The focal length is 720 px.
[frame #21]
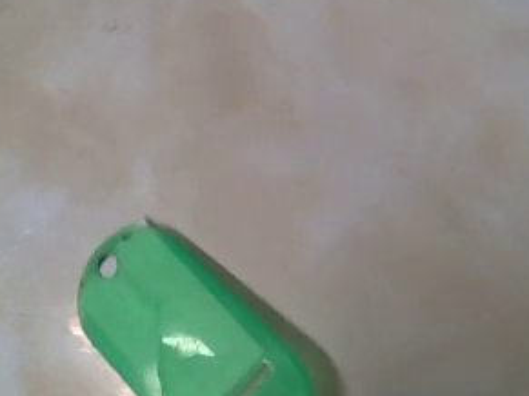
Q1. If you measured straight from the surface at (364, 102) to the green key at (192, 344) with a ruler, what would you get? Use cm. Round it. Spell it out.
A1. Five centimetres.

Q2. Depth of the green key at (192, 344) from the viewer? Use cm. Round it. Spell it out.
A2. Eleven centimetres.

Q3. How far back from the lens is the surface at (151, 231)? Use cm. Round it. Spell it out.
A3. Twelve centimetres.

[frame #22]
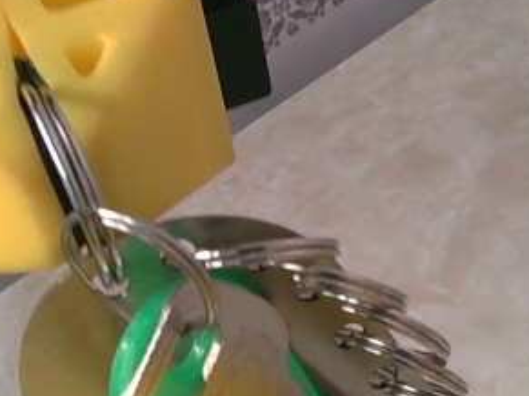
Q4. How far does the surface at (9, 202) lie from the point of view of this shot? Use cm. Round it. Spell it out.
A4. Eight centimetres.

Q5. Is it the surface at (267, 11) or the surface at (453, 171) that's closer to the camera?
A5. The surface at (453, 171).

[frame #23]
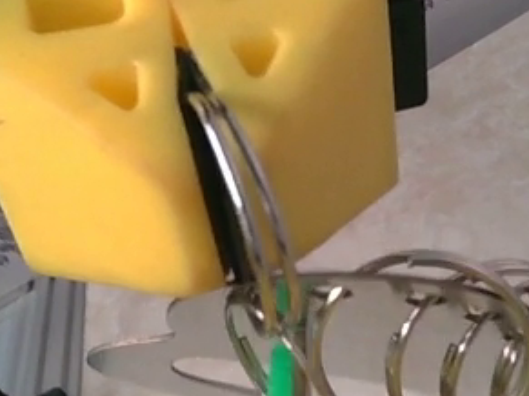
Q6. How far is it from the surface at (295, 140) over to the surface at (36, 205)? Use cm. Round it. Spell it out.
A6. Three centimetres.

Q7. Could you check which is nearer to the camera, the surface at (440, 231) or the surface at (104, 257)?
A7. The surface at (104, 257).

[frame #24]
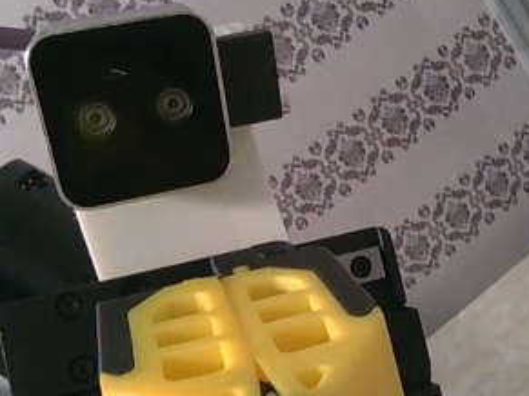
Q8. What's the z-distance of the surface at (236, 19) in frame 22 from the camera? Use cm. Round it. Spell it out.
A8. Sixteen centimetres.

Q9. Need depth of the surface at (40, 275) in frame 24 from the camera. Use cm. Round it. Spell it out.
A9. Twenty-four centimetres.

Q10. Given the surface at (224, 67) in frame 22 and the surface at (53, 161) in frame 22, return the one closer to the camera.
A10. The surface at (53, 161) in frame 22.

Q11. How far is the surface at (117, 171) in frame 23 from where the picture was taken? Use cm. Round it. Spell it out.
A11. Seven centimetres.

